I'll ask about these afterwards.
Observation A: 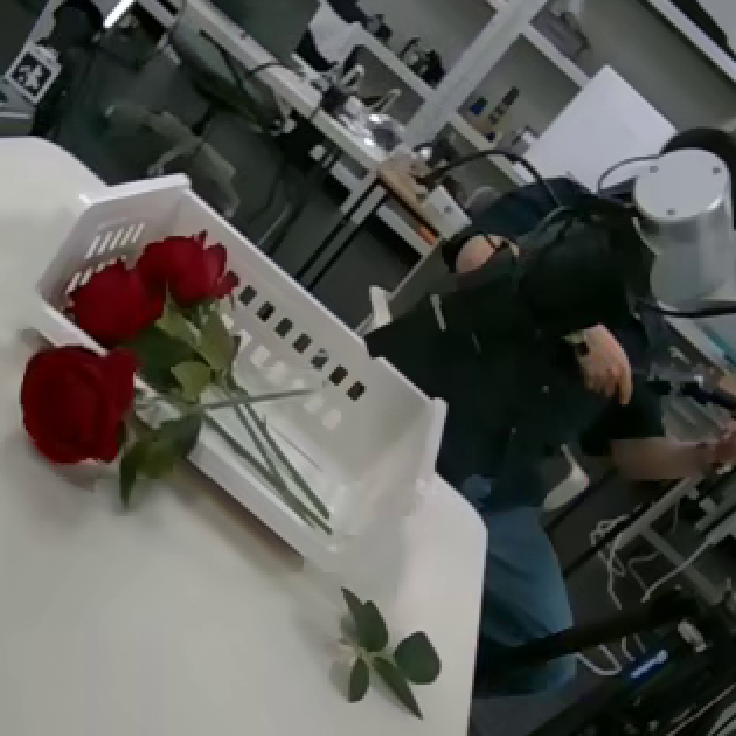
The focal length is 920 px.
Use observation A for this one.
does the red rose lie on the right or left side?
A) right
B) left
B) left
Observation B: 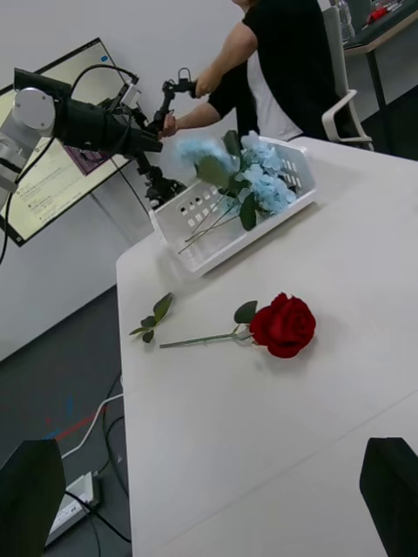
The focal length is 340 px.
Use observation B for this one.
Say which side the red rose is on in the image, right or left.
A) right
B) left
A) right
